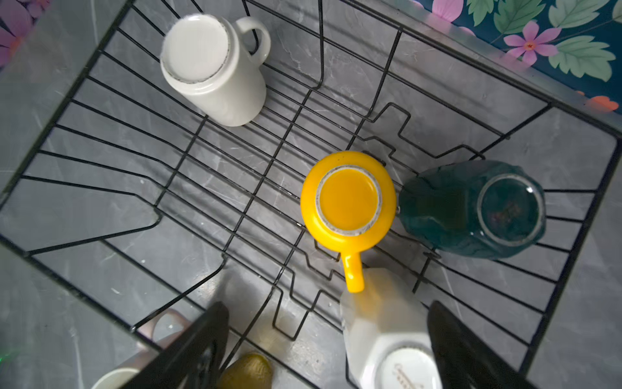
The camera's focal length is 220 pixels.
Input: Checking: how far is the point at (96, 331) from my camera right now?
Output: Roughly 29.6cm.
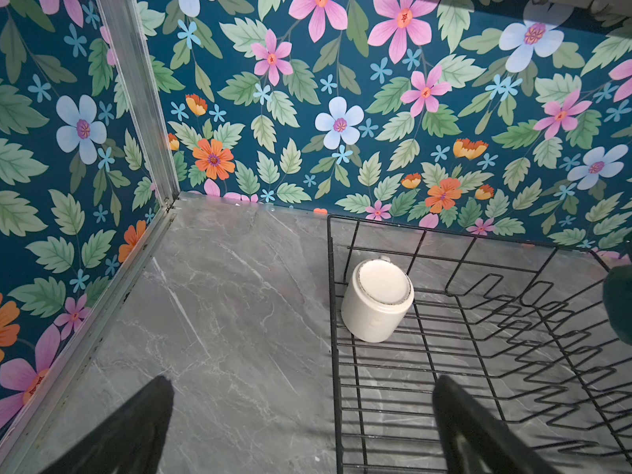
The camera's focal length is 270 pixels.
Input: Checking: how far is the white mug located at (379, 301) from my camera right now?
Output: Roughly 33.8cm.
